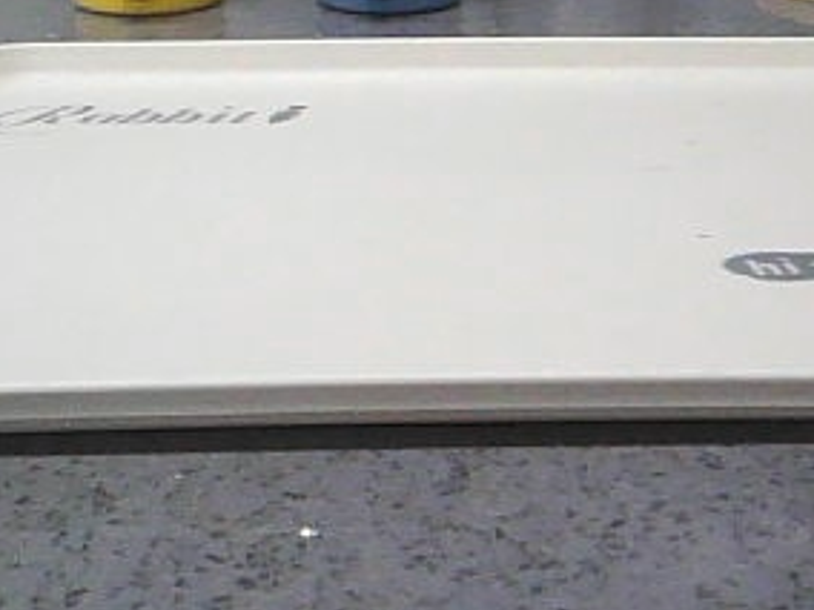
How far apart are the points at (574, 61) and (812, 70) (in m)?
0.086
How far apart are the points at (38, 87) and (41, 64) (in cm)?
0.9
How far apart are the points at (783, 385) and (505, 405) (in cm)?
5.3
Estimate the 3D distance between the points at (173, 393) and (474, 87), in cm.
26.3
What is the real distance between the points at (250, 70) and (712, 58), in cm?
16.6
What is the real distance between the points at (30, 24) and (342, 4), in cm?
26.4
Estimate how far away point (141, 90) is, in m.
0.502
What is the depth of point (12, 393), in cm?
26.4
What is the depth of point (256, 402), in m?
0.266
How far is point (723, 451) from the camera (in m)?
0.274
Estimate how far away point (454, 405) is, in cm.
26.8
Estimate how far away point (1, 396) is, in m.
0.264
